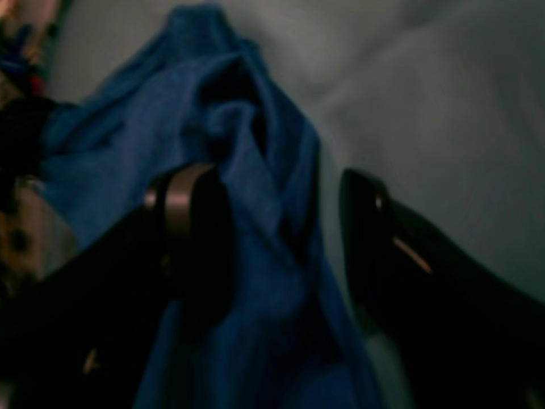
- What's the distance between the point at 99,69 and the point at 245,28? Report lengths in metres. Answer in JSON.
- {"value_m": 0.25}
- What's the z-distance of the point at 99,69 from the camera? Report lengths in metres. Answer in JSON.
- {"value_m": 0.35}
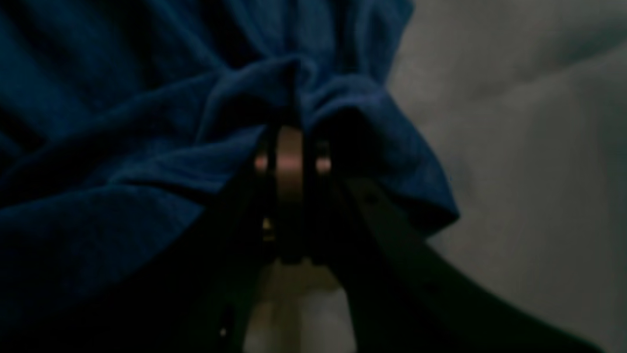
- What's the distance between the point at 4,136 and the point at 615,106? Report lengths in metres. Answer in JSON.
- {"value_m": 0.24}
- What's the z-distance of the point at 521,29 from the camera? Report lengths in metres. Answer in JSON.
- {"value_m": 0.13}
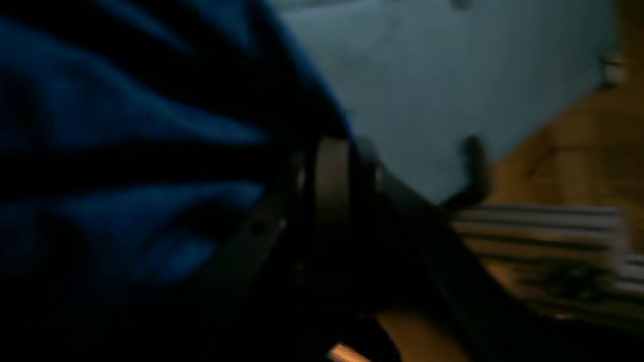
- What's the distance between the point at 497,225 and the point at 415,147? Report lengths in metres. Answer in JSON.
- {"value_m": 0.21}
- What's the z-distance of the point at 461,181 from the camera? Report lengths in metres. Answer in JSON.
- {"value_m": 0.38}
